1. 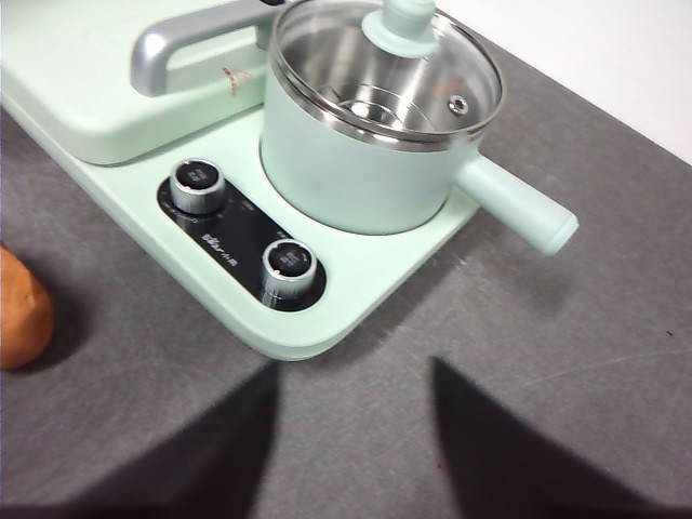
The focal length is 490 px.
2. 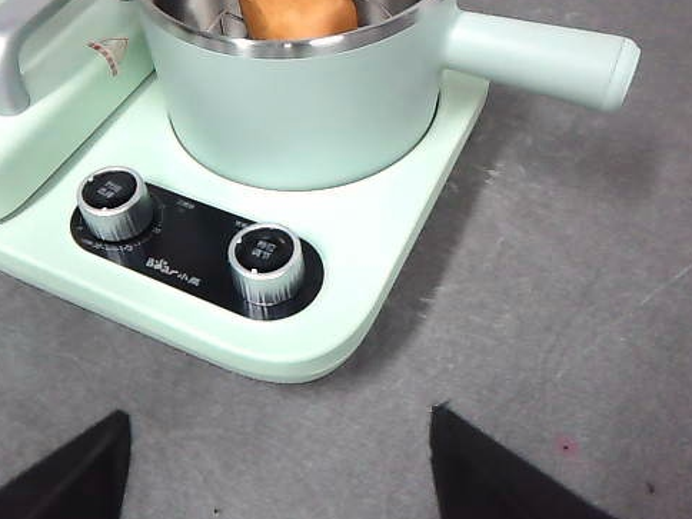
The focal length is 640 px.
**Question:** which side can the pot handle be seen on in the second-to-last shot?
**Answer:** Right

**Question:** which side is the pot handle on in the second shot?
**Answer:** Right

